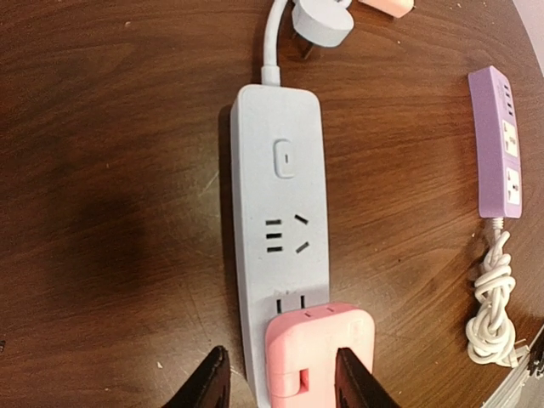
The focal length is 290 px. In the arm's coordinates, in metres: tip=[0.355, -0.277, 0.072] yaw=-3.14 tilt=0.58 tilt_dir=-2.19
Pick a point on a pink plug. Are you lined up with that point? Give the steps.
Pink plug: at (320, 353)
Spot straight below the gripper: (253, 326)
Offset right in the image ~ 0.028 m
Offset up in the image ~ -0.012 m
Image right, in the arm's axes = (cos(yaw), sin(yaw)) = (cos(-3.14), sin(-3.14)) = (-1.000, -0.002)
Image up, in the arm's axes = (-sin(yaw), cos(yaw)) = (0.002, -1.000)
Move = offset right * image right + offset up * image up = 0.028 * (-1.000, -0.002) + (-0.012) * (0.002, -1.000) = (-0.028, 0.012) m
New position = tip + move = (0.355, -0.277) + (-0.028, 0.012) = (0.327, -0.265) m
Length of the move = sqrt((-0.028)**2 + 0.012**2) = 0.030 m
Lined up (within 0.02 m)? 0.030 >= 0.02, so no
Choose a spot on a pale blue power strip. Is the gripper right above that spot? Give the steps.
Pale blue power strip: at (281, 213)
Spot straight below the gripper: (253, 326)
Offset right in the image ~ 0.013 m
Offset up in the image ~ 0.054 m
Image right, in the arm's axes = (cos(yaw), sin(yaw)) = (cos(-3.14), sin(-3.14)) = (-1.000, -0.002)
Image up, in the arm's axes = (-sin(yaw), cos(yaw)) = (0.002, -1.000)
Move = offset right * image right + offset up * image up = 0.013 * (-1.000, -0.002) + 0.054 * (0.002, -1.000) = (-0.013, -0.054) m
New position = tip + move = (0.355, -0.277) + (-0.013, -0.054) = (0.342, -0.331) m
Length of the move = sqrt((-0.013)**2 + (-0.054)**2) = 0.056 m
Lined up (within 0.02 m)? 0.056 >= 0.02, so no
